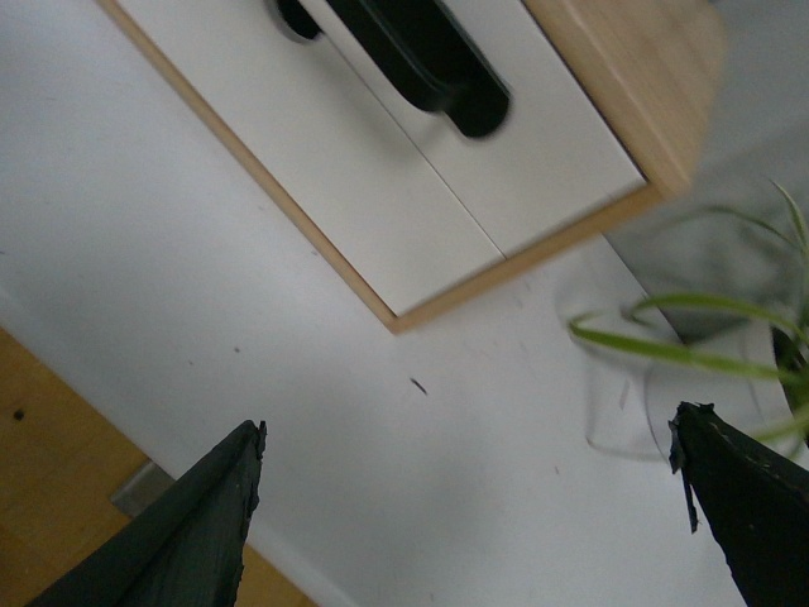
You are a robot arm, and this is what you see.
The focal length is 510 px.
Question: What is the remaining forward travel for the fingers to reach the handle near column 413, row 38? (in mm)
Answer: 151 millimetres

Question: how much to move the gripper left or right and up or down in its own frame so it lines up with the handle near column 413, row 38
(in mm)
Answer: left: 5 millimetres and up: 63 millimetres

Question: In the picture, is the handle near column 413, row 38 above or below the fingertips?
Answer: above

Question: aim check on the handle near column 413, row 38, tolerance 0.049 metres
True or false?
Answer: false

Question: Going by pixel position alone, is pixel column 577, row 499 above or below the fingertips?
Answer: below

